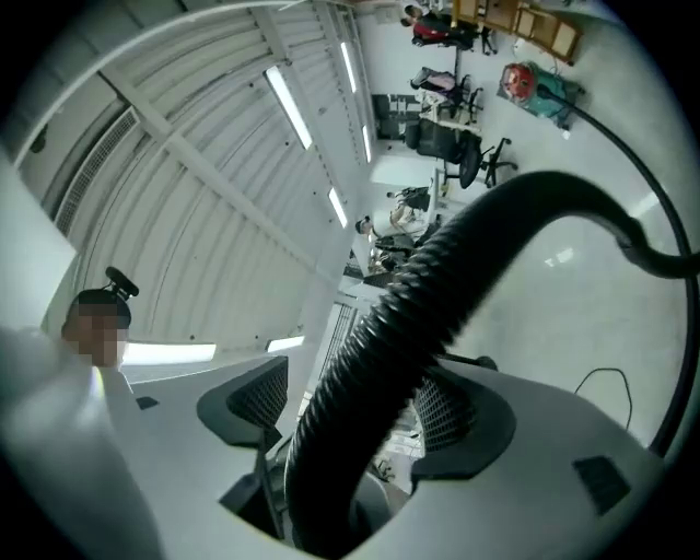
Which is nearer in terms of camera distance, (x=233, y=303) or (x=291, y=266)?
(x=233, y=303)

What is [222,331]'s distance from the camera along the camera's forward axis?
1.922 m

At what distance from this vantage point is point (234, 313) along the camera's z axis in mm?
2092

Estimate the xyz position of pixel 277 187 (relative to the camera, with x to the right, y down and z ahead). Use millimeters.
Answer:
(-1071, -1412, 2265)

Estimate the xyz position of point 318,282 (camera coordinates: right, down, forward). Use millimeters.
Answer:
(-742, 101, 4362)

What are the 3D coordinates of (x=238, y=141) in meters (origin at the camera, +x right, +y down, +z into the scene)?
(-1.290, -1.648, 1.434)

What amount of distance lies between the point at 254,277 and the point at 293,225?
3.853 feet

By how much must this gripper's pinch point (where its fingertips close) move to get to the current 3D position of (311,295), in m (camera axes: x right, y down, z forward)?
(-0.886, 0.372, 3.991)

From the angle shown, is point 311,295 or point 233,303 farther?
point 311,295

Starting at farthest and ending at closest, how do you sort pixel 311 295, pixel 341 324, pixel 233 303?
pixel 341 324, pixel 311 295, pixel 233 303

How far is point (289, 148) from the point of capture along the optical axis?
2.188 meters

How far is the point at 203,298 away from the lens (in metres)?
1.615

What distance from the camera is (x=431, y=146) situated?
157.8 cm

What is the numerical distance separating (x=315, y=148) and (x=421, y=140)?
2121 millimetres

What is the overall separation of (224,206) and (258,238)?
70.8cm

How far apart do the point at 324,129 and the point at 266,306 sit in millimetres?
3771

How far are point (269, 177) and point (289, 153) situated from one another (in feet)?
2.017

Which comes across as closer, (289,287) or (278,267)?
(278,267)

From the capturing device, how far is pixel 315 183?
10.259ft

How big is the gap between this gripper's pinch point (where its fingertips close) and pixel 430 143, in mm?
2478

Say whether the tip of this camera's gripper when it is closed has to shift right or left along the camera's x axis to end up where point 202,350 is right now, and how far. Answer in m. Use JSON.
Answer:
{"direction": "left", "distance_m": 1.460}

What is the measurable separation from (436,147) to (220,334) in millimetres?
3688

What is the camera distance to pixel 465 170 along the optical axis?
4.566 ft

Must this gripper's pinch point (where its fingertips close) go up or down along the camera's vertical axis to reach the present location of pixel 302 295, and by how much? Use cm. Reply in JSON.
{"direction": "down", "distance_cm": 33.5}

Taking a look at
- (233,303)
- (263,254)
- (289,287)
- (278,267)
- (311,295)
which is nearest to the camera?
(233,303)

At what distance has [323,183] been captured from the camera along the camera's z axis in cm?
338.0

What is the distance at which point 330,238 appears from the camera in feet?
14.358
